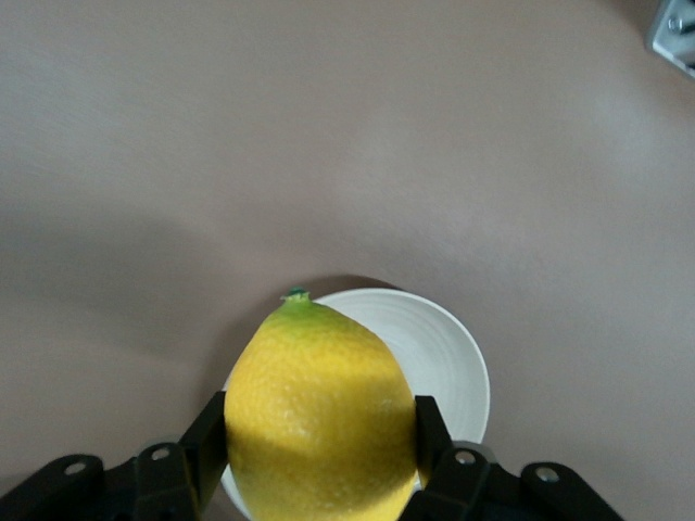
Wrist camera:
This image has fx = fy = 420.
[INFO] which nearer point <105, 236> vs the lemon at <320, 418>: The lemon at <320, 418>.
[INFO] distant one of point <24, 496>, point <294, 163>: Point <294, 163>.
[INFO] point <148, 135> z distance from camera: 24.4 cm.
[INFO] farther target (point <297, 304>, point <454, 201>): Point <454, 201>.
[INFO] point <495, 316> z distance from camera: 33.0 cm.
